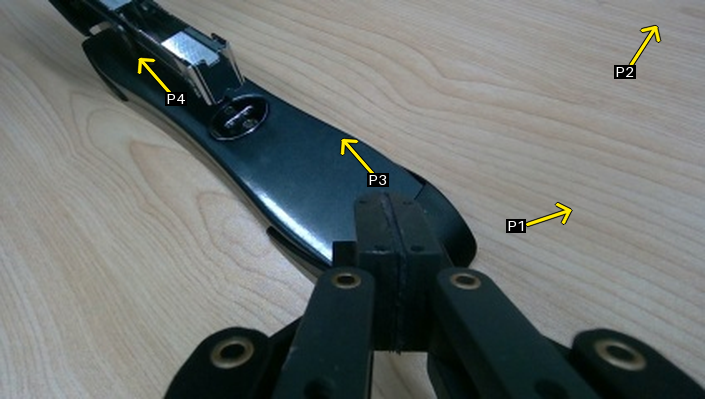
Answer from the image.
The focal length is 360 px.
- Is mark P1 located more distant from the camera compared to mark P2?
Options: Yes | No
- No
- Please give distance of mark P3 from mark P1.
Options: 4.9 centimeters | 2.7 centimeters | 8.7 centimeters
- 8.7 centimeters
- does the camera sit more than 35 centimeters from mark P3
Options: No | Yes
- No
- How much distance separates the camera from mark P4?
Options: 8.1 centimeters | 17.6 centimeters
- 17.6 centimeters
